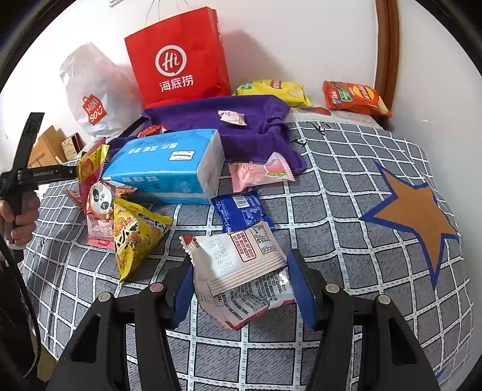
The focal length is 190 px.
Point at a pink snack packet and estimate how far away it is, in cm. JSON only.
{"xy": [245, 174], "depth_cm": 21.0}
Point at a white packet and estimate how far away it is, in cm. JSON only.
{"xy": [235, 307], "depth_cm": 9.4}
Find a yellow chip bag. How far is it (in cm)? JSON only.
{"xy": [139, 228], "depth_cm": 13.7}
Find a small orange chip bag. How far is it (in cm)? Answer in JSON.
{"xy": [357, 98], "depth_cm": 35.1}
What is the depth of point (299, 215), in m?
0.188
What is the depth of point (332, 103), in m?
0.368
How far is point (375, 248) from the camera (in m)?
0.146
